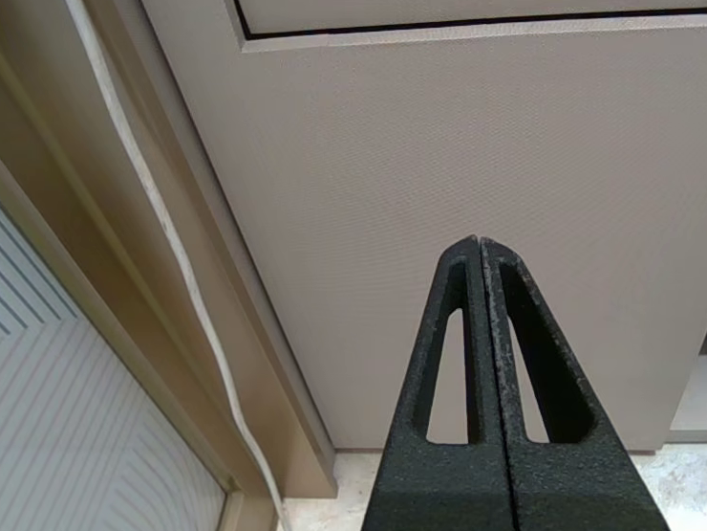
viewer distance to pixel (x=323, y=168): 0.471 m
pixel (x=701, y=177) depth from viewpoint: 0.420 m
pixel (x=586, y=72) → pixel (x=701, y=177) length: 0.125 m
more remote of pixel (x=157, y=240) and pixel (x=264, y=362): pixel (x=264, y=362)
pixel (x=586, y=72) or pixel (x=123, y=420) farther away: pixel (x=123, y=420)
